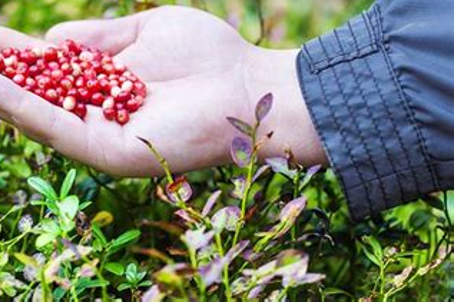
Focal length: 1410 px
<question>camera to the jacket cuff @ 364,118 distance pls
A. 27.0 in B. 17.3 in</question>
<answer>A</answer>
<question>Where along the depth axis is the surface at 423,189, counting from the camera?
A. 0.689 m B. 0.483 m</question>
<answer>A</answer>
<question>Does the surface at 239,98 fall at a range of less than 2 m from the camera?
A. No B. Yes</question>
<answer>B</answer>
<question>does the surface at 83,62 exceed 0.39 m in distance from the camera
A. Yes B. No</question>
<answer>A</answer>
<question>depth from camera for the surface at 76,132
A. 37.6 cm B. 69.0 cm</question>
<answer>B</answer>
